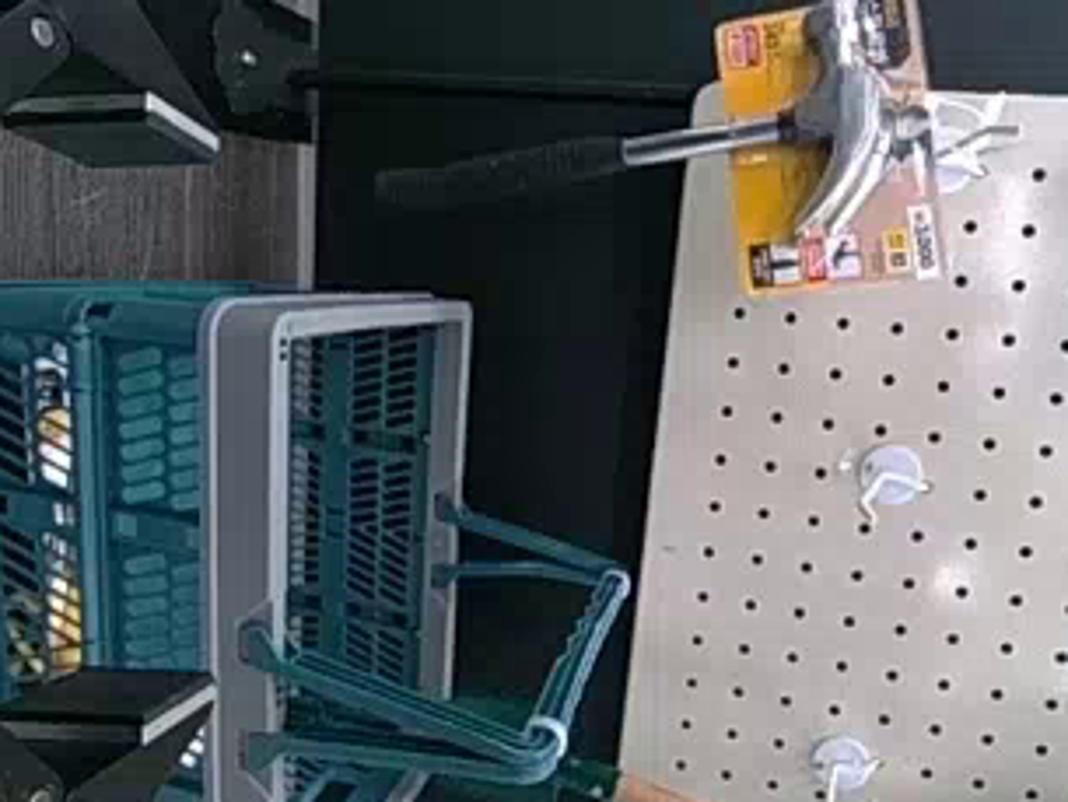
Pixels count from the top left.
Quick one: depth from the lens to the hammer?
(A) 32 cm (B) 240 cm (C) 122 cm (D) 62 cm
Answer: A
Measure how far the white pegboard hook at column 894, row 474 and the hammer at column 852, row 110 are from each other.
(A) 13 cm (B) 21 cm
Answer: B
